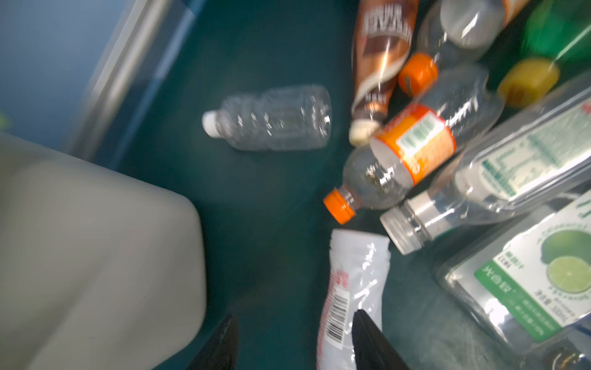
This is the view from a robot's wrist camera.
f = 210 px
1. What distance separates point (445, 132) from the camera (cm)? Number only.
16.0
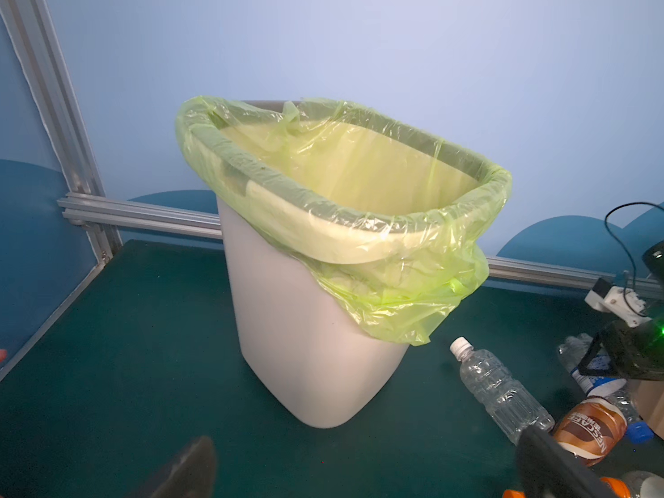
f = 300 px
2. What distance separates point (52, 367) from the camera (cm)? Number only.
38.9
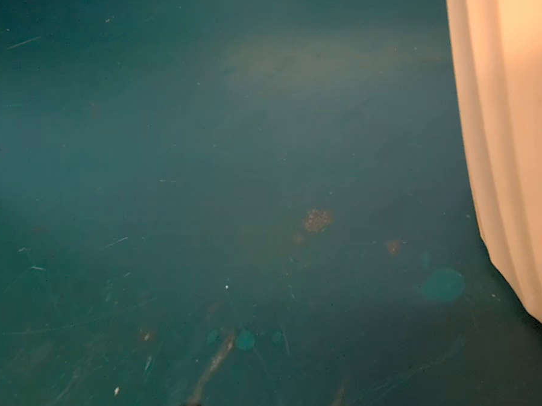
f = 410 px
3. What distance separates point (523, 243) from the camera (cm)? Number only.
10.7
